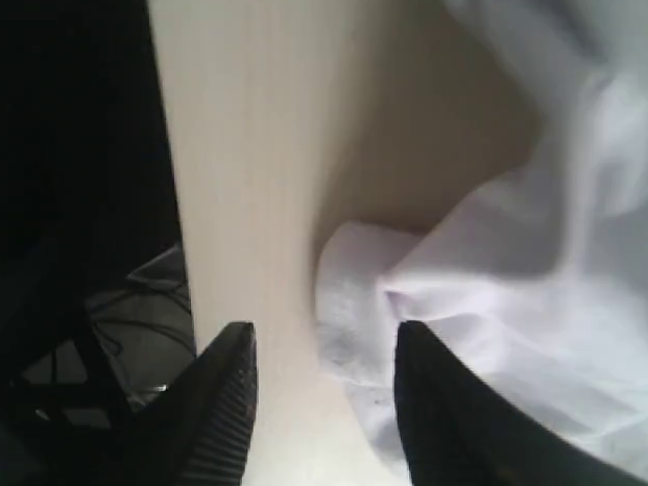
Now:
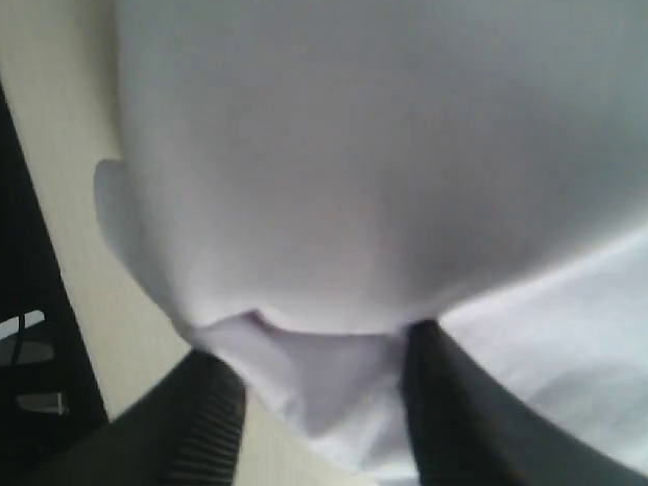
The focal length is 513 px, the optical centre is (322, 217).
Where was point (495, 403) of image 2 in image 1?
on the gripper
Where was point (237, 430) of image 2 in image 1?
on the gripper
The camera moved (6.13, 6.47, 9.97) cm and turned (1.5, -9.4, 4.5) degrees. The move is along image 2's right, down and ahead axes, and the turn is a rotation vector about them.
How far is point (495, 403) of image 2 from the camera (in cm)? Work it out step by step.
Match in image 1: it moves with the camera, so can't triangulate
Depth by eye ≈ 8.2 cm
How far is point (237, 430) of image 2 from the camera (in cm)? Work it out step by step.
Match in image 1: it moves with the camera, so can't triangulate
Depth by eye ≈ 11.8 cm
